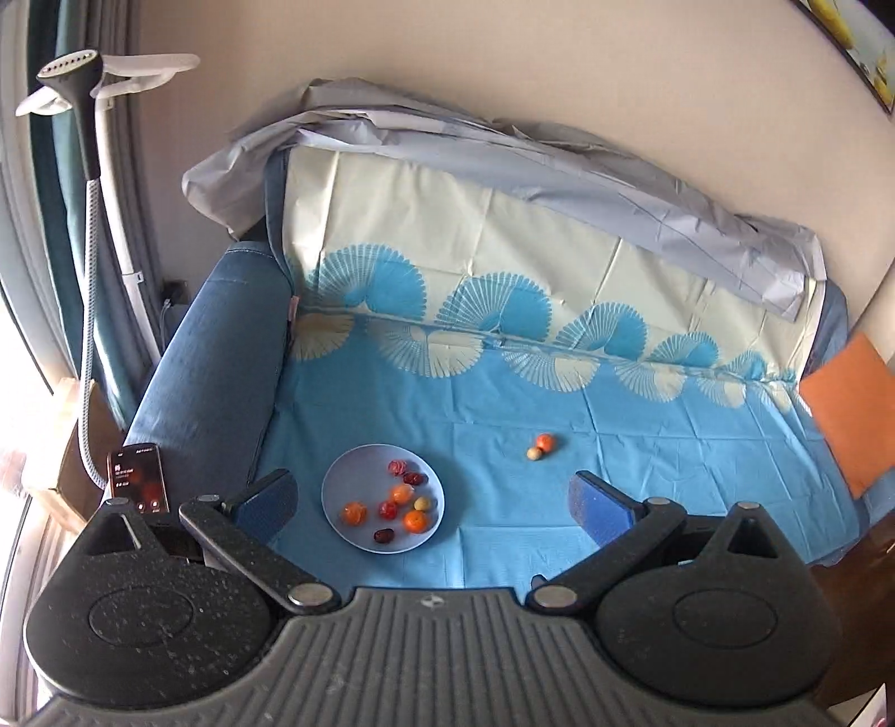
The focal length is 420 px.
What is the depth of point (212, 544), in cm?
7.2
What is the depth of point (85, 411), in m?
0.669
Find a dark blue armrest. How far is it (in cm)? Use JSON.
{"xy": [206, 407], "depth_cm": 53.2}
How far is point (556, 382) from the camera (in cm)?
94.2
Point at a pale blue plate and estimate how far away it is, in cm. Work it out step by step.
Location: (358, 475)
Opposite edges: (321, 498), (443, 498)
Size in the image = 443 − 321 = 122 px
Physical size ≈ 20.1 cm
Distance = focal length × physical size ÷ size in the image = 420 × 20.1 ÷ 122 = 69.2 cm
